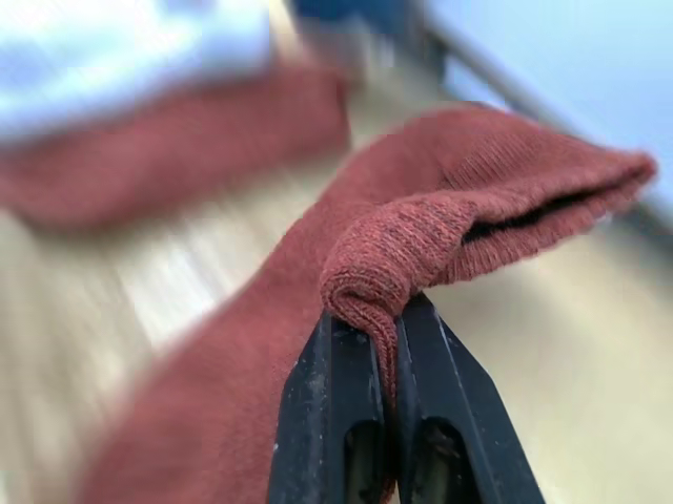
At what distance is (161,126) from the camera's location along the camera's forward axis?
0.634 ft

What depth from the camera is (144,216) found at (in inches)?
7.30

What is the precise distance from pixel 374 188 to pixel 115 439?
124 mm

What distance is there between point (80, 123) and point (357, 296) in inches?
7.67

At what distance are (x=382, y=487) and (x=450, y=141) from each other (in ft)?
0.284

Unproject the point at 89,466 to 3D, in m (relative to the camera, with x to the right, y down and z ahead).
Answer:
(-0.084, 0.075, 0.139)

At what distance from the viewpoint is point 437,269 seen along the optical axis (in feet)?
0.241

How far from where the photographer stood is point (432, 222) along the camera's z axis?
7.4cm

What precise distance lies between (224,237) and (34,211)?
8.3 centimetres

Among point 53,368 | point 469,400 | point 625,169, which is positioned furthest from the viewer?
point 53,368

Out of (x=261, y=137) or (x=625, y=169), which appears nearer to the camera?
(x=625, y=169)

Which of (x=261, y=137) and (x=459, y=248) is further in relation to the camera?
(x=261, y=137)

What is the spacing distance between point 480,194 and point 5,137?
0.724 feet

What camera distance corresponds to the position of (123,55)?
20.3cm

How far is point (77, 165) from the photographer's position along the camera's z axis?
0.185 metres

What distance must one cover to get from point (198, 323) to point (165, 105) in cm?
11.2

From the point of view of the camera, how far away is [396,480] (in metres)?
0.064

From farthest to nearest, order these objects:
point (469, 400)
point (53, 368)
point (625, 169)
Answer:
1. point (53, 368)
2. point (625, 169)
3. point (469, 400)

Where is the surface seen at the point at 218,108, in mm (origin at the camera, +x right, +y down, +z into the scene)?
(-59, -71, 205)

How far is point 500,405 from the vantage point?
61mm

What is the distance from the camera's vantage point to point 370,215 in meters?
0.079

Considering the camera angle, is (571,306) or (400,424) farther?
(571,306)

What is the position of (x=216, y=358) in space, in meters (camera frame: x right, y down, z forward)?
(-0.042, 0.038, 0.144)
